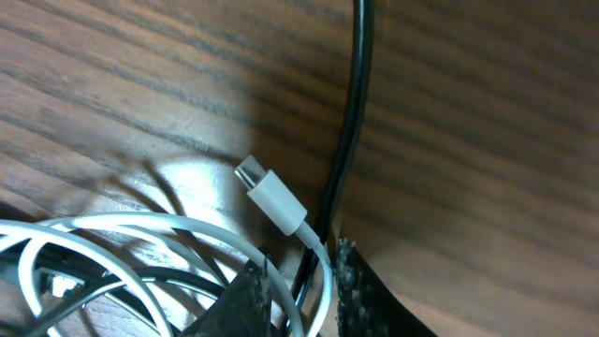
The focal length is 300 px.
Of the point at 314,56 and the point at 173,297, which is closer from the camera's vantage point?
the point at 314,56

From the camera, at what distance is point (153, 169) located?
0.090m

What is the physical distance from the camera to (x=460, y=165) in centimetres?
9.0

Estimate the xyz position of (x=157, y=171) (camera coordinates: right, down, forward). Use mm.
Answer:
(-41, 1, 90)

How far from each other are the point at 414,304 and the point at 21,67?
5.47 inches

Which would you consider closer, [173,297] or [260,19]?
[260,19]

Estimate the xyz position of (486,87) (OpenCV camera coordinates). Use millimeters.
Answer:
(53, -22, 84)

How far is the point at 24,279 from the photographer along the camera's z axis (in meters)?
0.092

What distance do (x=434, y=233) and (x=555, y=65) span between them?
0.189 ft

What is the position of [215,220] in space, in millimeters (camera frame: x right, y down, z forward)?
(-25, 17, 94)

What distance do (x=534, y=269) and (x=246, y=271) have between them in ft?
0.316

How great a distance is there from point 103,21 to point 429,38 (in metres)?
0.085

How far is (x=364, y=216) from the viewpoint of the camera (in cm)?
9.5

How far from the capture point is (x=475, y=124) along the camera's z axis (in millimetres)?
87

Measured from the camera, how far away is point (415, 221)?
0.313 ft

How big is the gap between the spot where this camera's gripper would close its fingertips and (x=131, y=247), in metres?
0.053

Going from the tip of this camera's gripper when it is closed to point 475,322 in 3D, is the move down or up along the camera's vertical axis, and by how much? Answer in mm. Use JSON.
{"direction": "down", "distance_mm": 21}

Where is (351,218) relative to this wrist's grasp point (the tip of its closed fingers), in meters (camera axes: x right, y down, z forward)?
(0.017, -0.019, 0.000)

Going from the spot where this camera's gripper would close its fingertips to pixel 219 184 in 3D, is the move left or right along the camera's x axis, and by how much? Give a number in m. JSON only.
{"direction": "left", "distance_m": 0.023}

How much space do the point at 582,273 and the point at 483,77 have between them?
78mm

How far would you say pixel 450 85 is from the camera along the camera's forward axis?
3.28 inches

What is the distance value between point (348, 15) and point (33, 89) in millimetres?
88

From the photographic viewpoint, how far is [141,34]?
3.10 inches

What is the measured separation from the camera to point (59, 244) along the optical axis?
0.306ft
